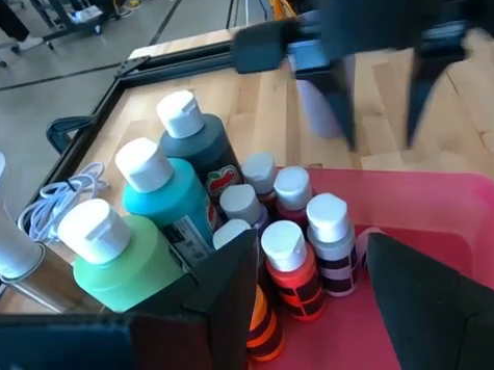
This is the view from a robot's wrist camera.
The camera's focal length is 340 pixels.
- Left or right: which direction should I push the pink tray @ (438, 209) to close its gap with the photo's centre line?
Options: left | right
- left
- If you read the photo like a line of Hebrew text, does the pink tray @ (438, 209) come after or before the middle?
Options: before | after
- before
